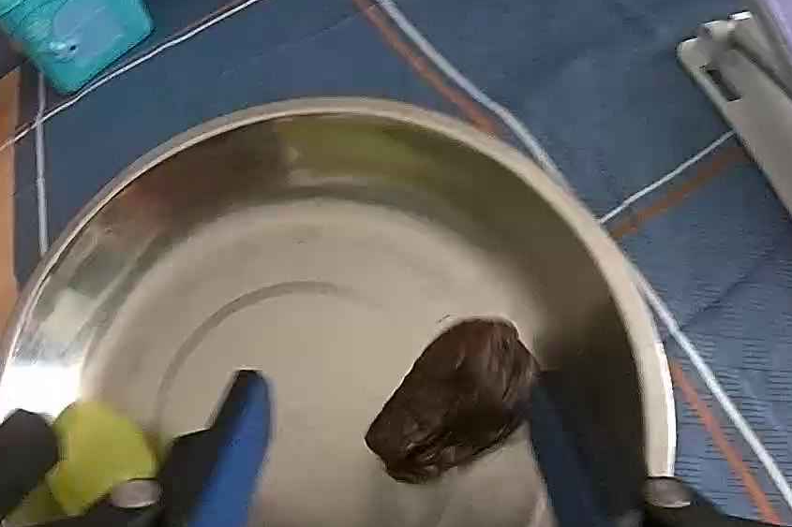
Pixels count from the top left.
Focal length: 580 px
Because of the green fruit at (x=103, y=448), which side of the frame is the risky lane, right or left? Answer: left
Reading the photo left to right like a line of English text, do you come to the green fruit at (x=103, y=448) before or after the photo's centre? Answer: before
